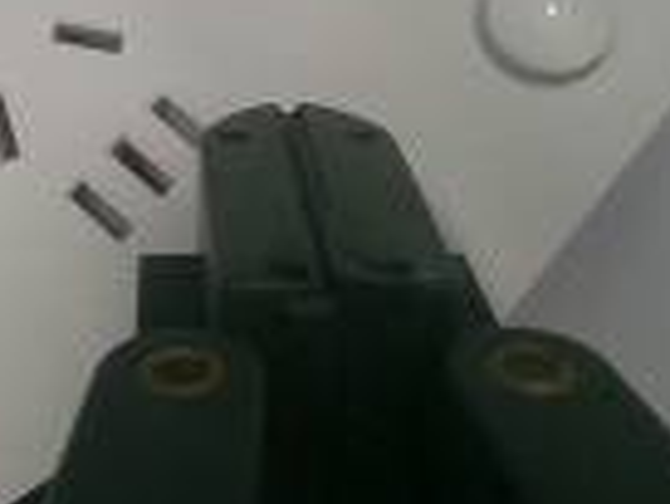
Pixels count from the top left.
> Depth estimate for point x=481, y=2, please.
12.1 cm.
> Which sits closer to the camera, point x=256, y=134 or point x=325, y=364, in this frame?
Point x=325, y=364.
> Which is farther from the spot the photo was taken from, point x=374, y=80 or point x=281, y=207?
Point x=374, y=80.
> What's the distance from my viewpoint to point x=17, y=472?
10.6 cm.
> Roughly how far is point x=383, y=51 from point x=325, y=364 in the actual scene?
5.4 cm.
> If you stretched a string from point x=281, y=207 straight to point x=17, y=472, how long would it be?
4.4 cm.
